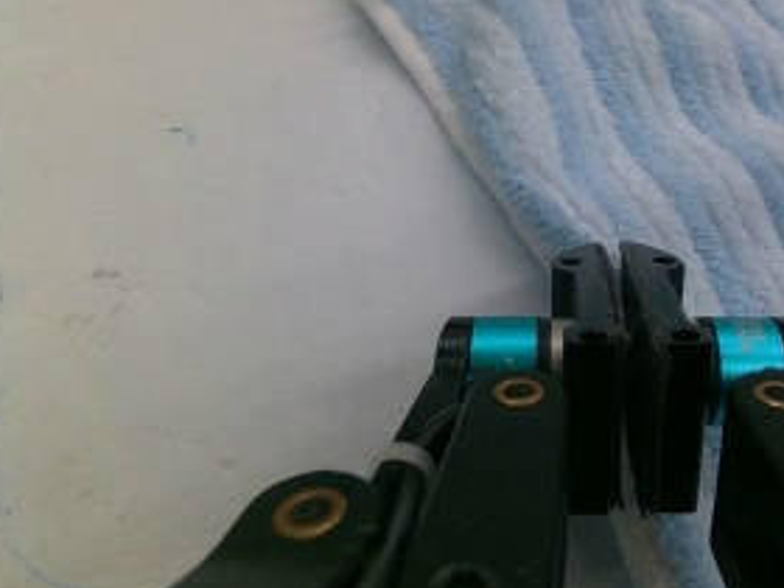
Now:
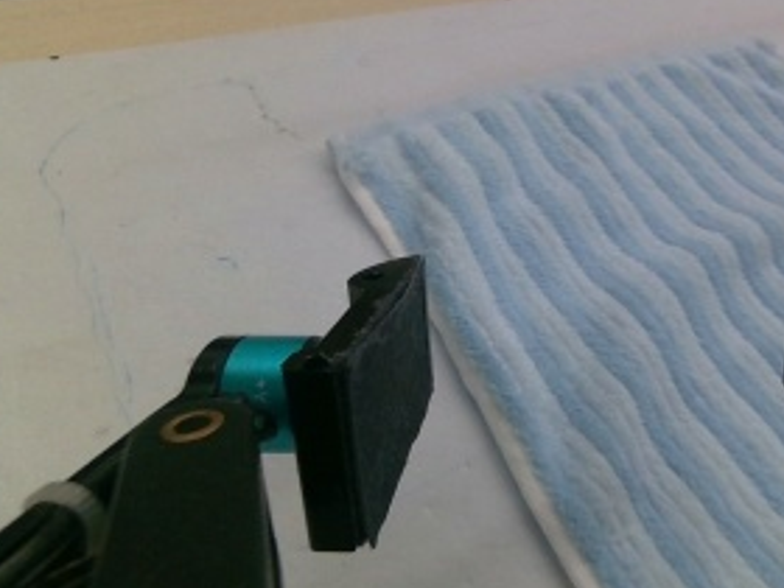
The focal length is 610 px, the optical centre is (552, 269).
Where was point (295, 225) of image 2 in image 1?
[287, 85]
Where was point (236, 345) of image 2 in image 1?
on the gripper
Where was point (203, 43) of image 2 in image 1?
out of view
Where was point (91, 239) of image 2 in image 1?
out of view
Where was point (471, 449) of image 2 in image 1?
hidden
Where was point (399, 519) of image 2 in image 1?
hidden
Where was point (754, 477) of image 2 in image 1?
out of view
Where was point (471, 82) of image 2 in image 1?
out of view
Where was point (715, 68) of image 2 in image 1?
out of view
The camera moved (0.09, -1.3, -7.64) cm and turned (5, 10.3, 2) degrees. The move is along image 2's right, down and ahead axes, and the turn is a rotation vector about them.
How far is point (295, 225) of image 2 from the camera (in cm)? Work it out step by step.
Match in image 1: (287, 85)
Lens distortion: small
Without the rotation = (287, 85) rotated by (-5, -10.3, -2) degrees = (146, 138)
Shift in x = 146 - 295 = -149 px
Pixels from centre = 146 - 552 = -406 px
Depth = (focal length · move right - pixels from centre · move ahead) / shift = (610 · 0.09 - (-406) · (-7.64)) / (-149) = (54.9 - 3101.84) / (-149) = -3046.94 / (-149) = 20.4 cm
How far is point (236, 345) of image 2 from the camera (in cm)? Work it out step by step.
Match in image 1: it moves with the camera, so can't triangulate
Depth by eye ≈ 8.1 cm
